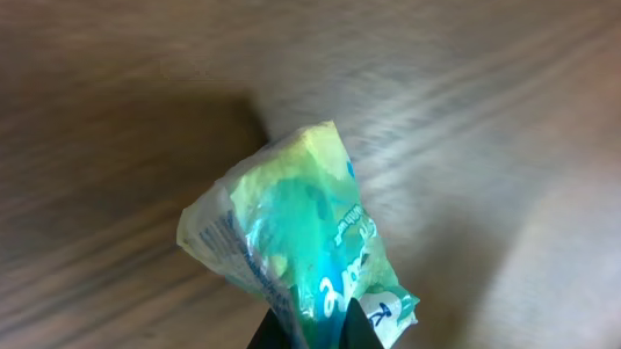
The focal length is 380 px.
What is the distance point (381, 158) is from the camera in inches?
5.69

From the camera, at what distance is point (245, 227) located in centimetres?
7.5

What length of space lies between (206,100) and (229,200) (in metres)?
0.046

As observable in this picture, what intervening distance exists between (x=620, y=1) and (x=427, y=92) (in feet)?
0.429

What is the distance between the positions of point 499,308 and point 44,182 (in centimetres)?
22.3

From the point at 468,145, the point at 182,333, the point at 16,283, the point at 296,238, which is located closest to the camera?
the point at 296,238

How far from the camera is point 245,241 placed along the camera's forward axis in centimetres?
7.5

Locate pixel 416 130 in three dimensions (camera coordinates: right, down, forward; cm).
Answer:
(4.2, -1.7, 14.9)

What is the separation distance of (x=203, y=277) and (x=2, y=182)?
60mm

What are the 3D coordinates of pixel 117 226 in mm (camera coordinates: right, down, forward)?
(-55, 15, 109)

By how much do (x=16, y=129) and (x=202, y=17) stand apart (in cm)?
5.4

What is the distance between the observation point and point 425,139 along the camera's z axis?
0.152m

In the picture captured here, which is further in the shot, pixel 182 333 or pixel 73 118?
pixel 182 333

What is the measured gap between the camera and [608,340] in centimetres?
29.8

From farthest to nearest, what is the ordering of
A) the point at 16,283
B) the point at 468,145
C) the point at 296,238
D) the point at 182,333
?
the point at 468,145
the point at 182,333
the point at 16,283
the point at 296,238

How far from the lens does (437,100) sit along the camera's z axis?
0.492ft

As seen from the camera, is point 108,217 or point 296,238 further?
point 108,217

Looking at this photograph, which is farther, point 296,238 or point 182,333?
point 182,333

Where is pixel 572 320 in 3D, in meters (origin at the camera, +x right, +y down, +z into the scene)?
(0.187, 0.104, 0.258)

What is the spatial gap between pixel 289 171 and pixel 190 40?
0.170 feet

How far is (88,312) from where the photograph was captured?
4.35 inches

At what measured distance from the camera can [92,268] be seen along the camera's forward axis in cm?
10.8

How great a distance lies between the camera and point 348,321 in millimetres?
79
